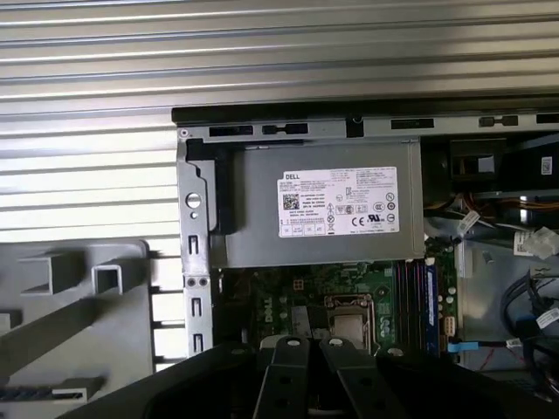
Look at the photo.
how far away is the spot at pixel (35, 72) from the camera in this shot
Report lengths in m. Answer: About 0.375 m from the camera.
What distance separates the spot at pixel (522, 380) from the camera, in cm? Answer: 38.3 cm or so.
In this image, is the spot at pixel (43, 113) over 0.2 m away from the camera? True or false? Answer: true
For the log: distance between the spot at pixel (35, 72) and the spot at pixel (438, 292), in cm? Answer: Just about 49.7 cm.
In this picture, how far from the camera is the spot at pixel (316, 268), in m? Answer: The spot at pixel (316, 268) sits about 0.367 m away.
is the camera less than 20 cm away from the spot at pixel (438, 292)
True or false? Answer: false
